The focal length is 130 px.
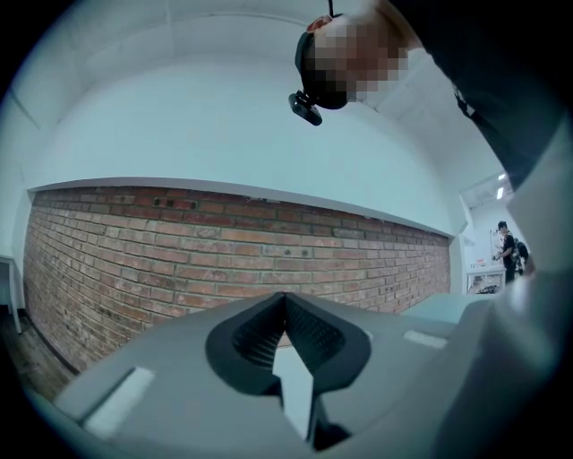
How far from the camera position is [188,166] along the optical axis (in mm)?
400

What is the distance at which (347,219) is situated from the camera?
705 mm

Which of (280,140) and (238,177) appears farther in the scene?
(280,140)

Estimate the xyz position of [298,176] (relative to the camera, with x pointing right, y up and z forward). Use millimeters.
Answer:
(51, 206, 511)

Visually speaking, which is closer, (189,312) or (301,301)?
(301,301)

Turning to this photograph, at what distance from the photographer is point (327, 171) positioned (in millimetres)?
561

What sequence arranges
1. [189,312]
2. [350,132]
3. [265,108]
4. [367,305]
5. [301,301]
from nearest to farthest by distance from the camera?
1. [301,301]
2. [189,312]
3. [265,108]
4. [367,305]
5. [350,132]

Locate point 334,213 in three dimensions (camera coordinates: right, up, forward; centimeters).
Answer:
(25.6, 7.7, 68.6)

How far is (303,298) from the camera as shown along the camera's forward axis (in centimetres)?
9.4

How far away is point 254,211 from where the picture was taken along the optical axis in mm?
574

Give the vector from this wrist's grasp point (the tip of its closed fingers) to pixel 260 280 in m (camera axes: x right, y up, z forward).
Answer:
(-0.108, -0.157, 0.414)

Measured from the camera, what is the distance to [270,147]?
0.507 meters

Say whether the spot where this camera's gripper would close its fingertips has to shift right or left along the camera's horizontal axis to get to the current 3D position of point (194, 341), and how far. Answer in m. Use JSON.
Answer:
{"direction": "left", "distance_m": 0.047}

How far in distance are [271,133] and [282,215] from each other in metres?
0.376

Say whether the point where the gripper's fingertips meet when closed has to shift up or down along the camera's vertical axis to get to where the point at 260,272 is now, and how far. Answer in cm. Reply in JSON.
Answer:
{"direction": "down", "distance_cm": 12.8}

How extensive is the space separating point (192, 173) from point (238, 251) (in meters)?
0.340

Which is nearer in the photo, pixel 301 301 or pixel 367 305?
pixel 301 301

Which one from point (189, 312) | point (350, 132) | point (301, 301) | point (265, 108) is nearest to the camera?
point (301, 301)

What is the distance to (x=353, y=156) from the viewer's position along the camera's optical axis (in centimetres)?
64.9

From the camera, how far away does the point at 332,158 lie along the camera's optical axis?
0.593 m

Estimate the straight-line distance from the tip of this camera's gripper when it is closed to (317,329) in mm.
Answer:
44

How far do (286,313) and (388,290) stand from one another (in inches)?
37.32

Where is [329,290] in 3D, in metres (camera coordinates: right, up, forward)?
(0.206, -0.297, 0.593)

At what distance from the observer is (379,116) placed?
999 mm

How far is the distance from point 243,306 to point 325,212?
0.649 m

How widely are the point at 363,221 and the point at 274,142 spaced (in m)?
0.647

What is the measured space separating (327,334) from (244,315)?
4.7 centimetres
